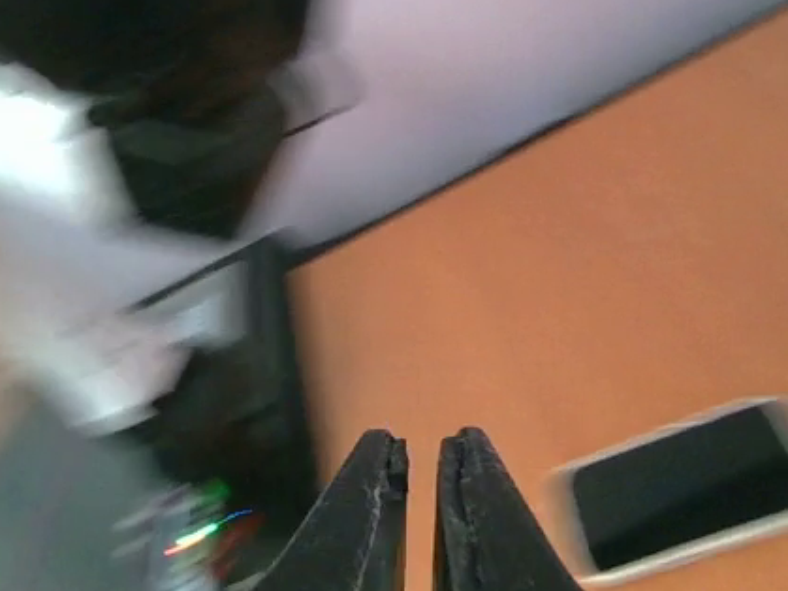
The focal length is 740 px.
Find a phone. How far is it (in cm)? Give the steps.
Position in the image: (700, 486)
Opposite edges: (673, 425), (715, 552)
Span in pixels = √((715 − 673)² + (552 − 425)²) = 134 px
Actual span ≈ 7.6 cm
Depth = focal length × actual span ÷ span in pixels = 740 × 7.6 ÷ 134 = 42.0 cm
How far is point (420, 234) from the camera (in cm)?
70.9
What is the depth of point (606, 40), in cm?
78.9
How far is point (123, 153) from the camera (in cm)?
25.1
